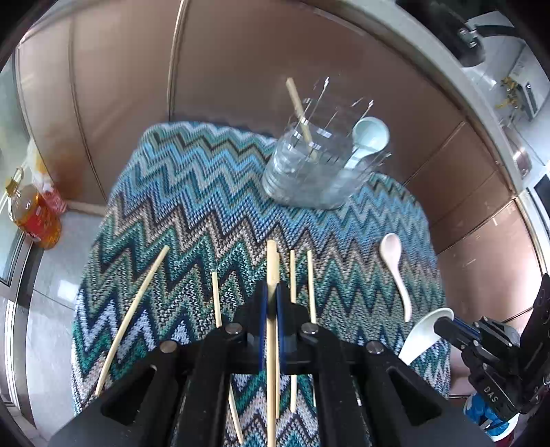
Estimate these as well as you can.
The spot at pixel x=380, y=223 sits 34cm from the camera.
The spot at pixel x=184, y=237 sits 23cm from the camera.
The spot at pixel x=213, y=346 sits 7cm from the camera.
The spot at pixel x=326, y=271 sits 27cm from the camera.
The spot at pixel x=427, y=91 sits 25cm from the camera.
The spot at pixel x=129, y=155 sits 40cm from the camera.
